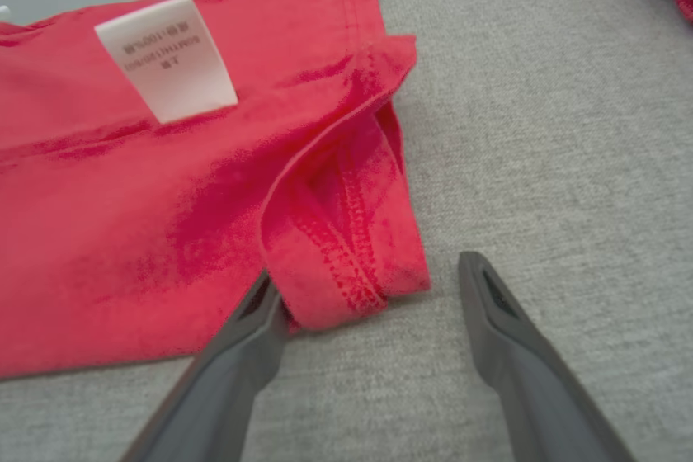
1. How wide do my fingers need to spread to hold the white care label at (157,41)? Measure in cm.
2.6
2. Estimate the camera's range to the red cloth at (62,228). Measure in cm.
11.8
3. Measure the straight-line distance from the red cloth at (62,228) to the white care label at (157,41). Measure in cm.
6.1
